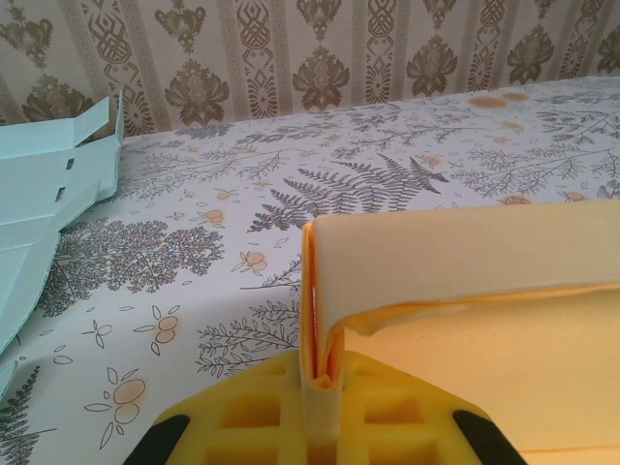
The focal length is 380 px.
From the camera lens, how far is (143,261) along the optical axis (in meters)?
0.230

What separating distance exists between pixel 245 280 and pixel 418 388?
154 millimetres

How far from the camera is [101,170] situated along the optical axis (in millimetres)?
311

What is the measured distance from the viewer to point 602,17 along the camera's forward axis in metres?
0.482

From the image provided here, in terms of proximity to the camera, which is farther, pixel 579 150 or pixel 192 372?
pixel 579 150

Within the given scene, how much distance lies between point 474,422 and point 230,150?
1.064 ft

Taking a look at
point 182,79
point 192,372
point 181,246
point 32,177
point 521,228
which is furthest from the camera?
point 182,79

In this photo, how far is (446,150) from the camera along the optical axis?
332 mm

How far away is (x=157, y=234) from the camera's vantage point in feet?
0.822

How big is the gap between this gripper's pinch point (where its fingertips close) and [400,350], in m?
0.022

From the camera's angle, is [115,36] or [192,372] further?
[115,36]

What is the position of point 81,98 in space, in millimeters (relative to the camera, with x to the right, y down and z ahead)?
(-242, -141, 391)

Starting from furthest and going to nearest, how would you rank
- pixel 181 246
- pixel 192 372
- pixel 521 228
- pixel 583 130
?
pixel 583 130 > pixel 181 246 > pixel 192 372 > pixel 521 228

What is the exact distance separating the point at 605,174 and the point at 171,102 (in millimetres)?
415

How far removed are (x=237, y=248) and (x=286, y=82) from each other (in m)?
0.268

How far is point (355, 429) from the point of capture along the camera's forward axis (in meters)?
0.059

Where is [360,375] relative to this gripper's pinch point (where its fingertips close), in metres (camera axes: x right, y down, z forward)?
(0.008, -0.005, -0.017)

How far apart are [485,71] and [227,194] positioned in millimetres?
393

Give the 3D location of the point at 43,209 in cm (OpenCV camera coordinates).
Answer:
(-20.2, -1.7, 27.9)

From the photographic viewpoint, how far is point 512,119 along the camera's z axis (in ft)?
1.254

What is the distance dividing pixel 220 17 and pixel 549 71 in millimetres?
436

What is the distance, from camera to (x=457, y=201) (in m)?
0.268

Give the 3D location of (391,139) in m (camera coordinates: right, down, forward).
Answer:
(0.074, -0.089, 0.356)

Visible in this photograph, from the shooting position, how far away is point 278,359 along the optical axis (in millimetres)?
85

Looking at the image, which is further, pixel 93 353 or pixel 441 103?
pixel 441 103

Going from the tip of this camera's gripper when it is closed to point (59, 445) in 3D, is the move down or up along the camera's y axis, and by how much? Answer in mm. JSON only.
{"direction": "down", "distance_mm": 48}

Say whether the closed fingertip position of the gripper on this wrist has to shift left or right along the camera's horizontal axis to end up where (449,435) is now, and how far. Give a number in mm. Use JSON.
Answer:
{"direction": "right", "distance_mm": 19}
